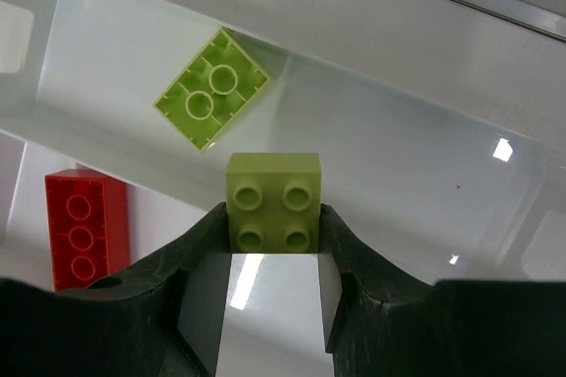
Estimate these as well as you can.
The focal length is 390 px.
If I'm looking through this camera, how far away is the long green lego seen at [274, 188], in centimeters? 12.5 centimeters
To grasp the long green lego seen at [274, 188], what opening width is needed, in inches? 1.2 inches
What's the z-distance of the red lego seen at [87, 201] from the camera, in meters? 0.189 meters
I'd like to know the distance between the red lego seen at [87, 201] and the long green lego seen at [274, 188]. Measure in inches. 4.5 inches
